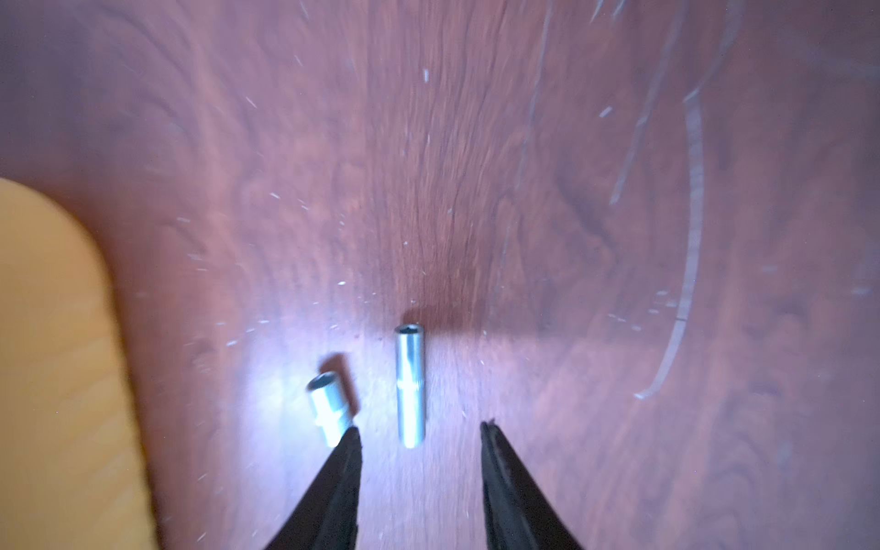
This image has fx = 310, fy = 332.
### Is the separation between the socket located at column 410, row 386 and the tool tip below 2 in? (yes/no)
Yes.

